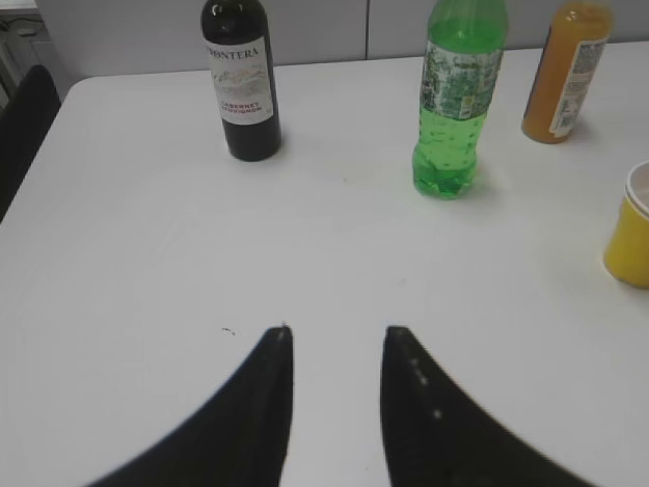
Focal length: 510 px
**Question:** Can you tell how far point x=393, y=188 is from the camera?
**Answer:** 52.4 centimetres.

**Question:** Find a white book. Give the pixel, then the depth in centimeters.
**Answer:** This image doesn't seem to have a white book in it.

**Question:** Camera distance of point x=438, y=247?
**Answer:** 46.7 centimetres.

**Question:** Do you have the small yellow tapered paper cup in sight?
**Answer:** Yes.

